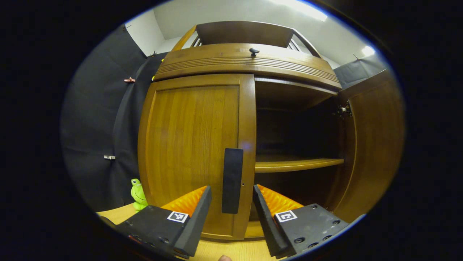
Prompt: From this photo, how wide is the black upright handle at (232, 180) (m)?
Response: Roughly 0.03m

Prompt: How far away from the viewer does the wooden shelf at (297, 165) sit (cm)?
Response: Roughly 22cm

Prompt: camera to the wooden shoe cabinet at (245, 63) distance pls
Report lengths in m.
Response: Roughly 0.24m

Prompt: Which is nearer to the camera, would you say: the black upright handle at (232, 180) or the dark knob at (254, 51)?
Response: The black upright handle

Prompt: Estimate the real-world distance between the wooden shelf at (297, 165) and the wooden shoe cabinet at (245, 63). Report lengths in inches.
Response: Roughly 12in

